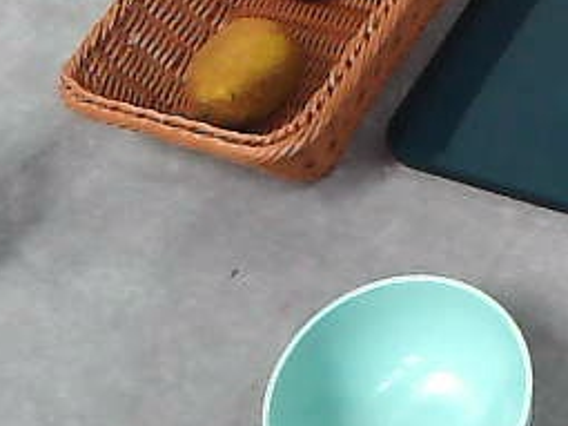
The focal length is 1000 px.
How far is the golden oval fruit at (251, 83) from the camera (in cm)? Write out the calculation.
Physical span ≈ 5.6 cm
Edges: (208, 40), (276, 108)
Apparent span = √((276 - 208)² + (108 - 40)²) = 96 px
Depth = focal length · physical span / apparent span = 1000 · 5.6 / 96 = 58.3 cm
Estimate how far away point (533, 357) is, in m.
0.48
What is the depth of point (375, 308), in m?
0.46
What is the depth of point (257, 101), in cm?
57.2
